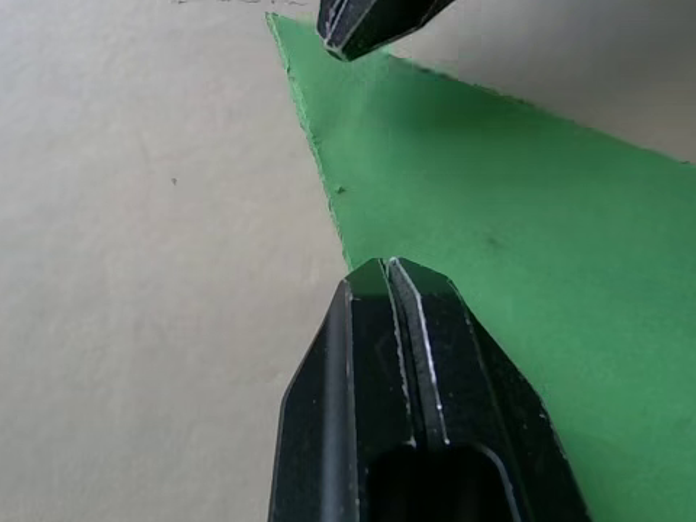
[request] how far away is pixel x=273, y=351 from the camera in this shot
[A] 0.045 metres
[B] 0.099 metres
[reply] [B]
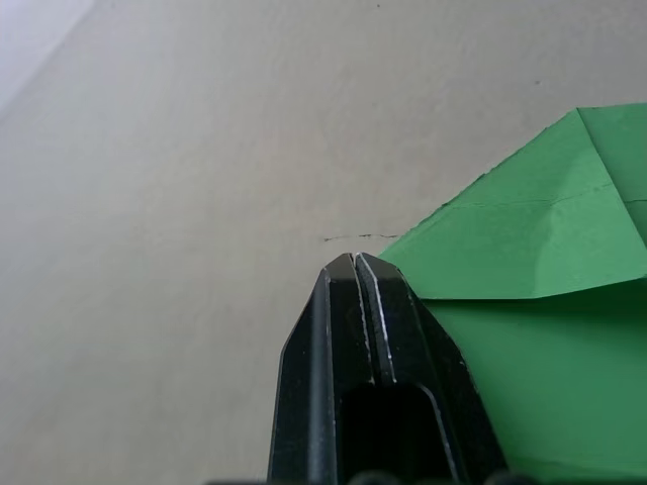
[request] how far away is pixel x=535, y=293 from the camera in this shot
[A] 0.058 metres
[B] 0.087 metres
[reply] [B]
